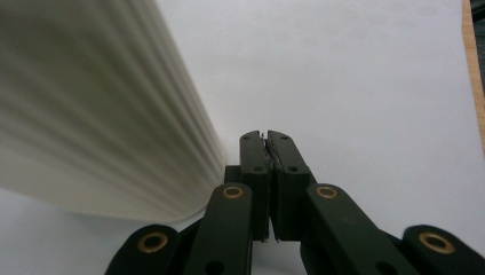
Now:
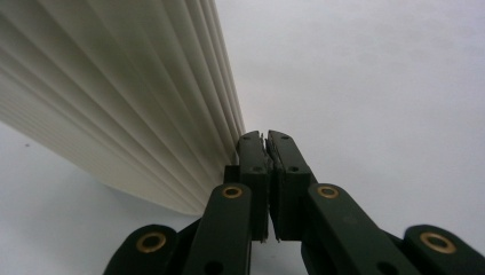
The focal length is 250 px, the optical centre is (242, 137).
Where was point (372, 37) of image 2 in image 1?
[312, 19]
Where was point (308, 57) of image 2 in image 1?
[251, 47]
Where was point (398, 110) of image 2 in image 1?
[342, 90]
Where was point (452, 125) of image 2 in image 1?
[392, 98]
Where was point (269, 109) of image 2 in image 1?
[216, 104]
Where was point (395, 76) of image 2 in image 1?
[337, 56]
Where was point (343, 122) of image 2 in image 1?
[290, 108]
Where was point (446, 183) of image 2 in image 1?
[391, 156]
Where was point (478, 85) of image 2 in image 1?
[413, 56]
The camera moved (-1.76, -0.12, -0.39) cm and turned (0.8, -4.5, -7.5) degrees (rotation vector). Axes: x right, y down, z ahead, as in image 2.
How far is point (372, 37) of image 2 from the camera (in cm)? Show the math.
In image 1: (312, 19)
Lens distortion: small
Without the rotation = (312, 19) rotated by (-0.8, 4.5, 7.5) degrees = (348, 32)
Parallax in x = 348 - 372 = -24 px
Pixels from centre = 348 - 242 = 106 px
Depth = (focal length * move right - pixels from centre * move ahead) / parallax = (250 * (-1.76) - 106 * (-0.39)) / (-24) = (-440 - (-41.34)) / (-24) = -398.66 / (-24) = 16.6 cm
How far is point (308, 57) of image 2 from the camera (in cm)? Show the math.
In image 1: (251, 47)
Lens distortion: small
Without the rotation = (251, 47) rotated by (-0.8, 4.5, 7.5) degrees = (282, 53)
Parallax in x = 282 - 308 = -26 px
Pixels from centre = 282 - 242 = 40 px
Depth = (focal length * move right - pixels from centre * move ahead) / parallax = (250 * (-1.76) - 40 * (-0.39)) / (-26) = (-440 - (-15.6)) / (-26) = -424.4 / (-26) = 16.3 cm
